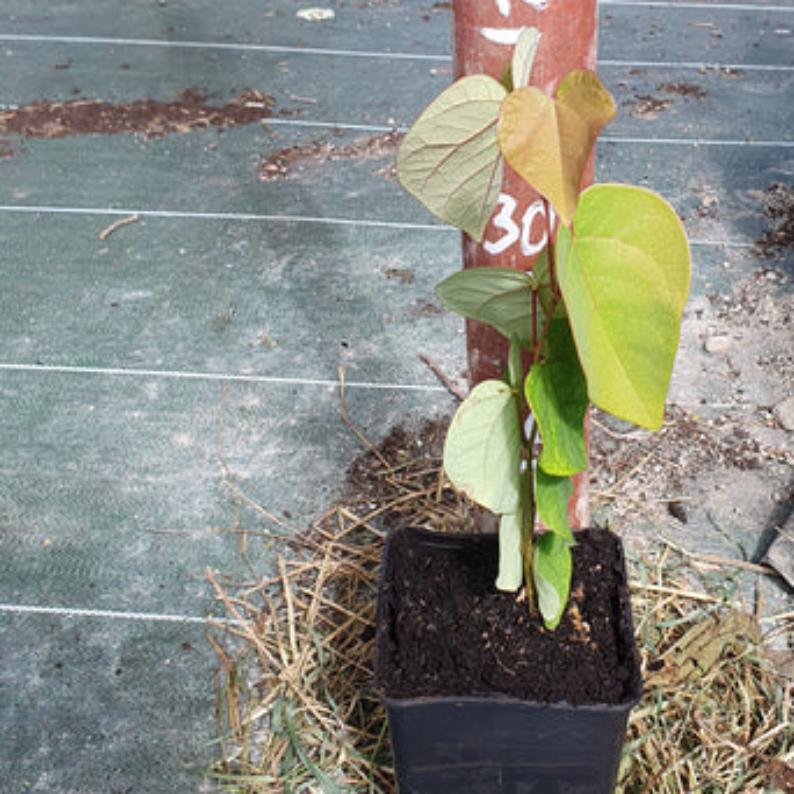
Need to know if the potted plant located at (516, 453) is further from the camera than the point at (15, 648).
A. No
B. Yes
A. No
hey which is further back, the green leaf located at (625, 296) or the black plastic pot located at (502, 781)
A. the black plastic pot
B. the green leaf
A. the black plastic pot
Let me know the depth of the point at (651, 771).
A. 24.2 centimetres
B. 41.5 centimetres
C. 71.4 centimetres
C. 71.4 centimetres
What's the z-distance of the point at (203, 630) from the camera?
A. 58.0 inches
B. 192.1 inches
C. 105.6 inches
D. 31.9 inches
D. 31.9 inches
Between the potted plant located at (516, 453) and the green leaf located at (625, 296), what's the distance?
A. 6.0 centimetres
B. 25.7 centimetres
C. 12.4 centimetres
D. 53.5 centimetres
C. 12.4 centimetres
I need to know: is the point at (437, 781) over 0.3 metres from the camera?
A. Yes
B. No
A. Yes
